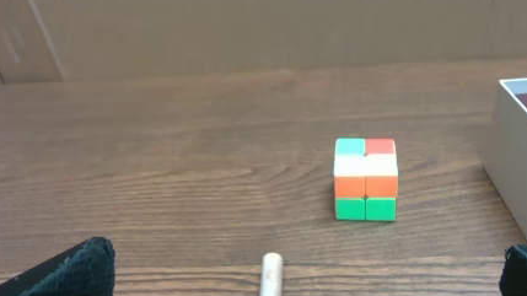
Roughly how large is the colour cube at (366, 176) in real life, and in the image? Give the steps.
Real size ≈ 6.7 cm
Endpoints: (366, 139), (366, 220)
Size in the image = 220 - 139 = 81 px
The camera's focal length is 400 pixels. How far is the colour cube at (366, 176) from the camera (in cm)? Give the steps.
Distance from the camera = focal length · real size / size in the image = 400 · 6.7 / 81 = 33.1 cm
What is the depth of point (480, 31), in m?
0.574
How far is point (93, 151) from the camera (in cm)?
45.2
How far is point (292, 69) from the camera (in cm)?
60.9
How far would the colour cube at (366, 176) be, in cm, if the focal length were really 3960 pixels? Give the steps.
Distance from the camera = focal length · real size / size in the image = 3960 · 6.7 / 81 = 327.6 cm
